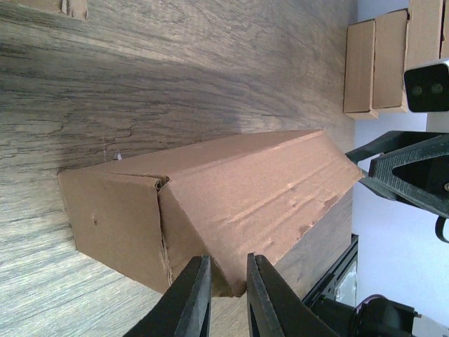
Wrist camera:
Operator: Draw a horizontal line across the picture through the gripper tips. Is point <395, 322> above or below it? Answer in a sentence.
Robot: Point <395, 322> appears below the gripper tips in the picture.
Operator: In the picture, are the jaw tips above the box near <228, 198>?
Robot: No.
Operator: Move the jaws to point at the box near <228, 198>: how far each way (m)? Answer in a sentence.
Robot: Correction is 0.000 m to the left and 0.010 m up.
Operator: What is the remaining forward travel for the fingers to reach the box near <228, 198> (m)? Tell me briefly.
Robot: 0.033 m.
